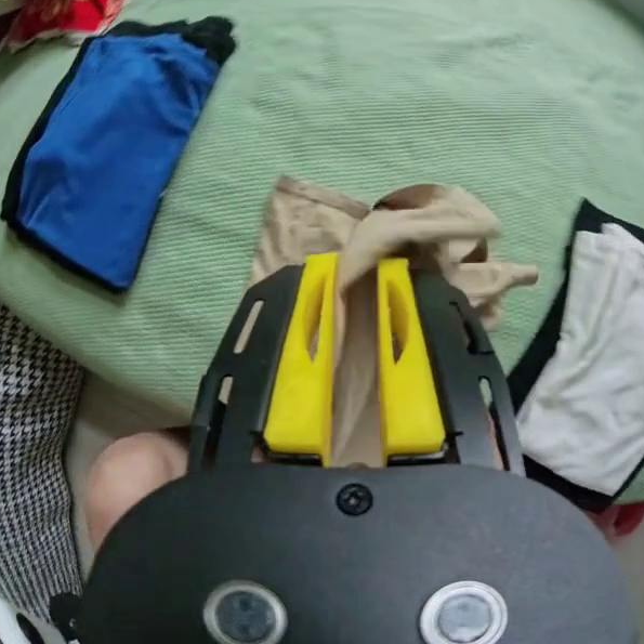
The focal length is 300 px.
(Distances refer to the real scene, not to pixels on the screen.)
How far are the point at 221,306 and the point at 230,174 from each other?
0.160 m

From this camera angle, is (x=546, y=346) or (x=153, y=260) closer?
(x=546, y=346)

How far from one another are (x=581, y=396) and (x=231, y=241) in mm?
448

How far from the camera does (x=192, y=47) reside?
0.263 meters

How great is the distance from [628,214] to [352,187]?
1.582 ft

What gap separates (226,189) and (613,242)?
0.489m

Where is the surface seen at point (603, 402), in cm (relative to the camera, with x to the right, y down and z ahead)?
(31.8, 11.1, 25.0)

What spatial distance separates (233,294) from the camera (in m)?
0.342

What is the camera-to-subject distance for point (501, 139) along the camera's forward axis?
1.077 ft

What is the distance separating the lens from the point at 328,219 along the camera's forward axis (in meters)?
0.334

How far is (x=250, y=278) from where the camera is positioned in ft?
1.116

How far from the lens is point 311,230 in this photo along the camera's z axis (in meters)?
0.333

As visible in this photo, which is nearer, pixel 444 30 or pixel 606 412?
pixel 606 412

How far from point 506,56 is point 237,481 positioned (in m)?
0.655

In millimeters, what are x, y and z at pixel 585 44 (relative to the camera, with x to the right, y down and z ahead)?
(621, -644, 327)

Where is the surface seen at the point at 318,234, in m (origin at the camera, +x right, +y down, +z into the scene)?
(-0.005, -0.098, 0.332)

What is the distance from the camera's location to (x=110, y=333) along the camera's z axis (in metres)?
0.358

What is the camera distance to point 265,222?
0.337m

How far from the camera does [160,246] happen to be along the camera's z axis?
348 mm

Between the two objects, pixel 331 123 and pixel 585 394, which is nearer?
pixel 585 394

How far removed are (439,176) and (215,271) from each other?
0.300 metres
